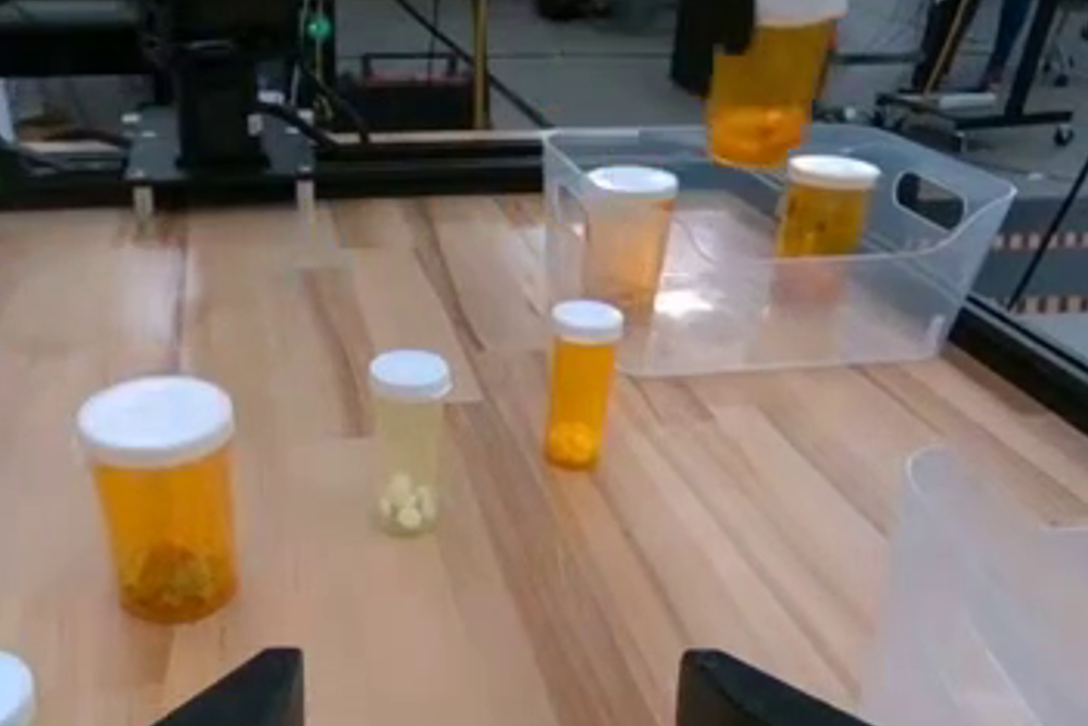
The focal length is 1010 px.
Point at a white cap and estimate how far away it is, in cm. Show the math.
Pixel: (156, 420)
Endpoints: (79, 421), (230, 421)
Size in the image = 230 − 79 = 151 px
True size ≈ 4.5 cm
Depth = focal length × true size ÷ size in the image = 1010 × 4.5 ÷ 151 = 30.1 cm
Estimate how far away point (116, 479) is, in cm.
29.6
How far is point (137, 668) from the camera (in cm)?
30.8
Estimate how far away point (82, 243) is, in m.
0.624
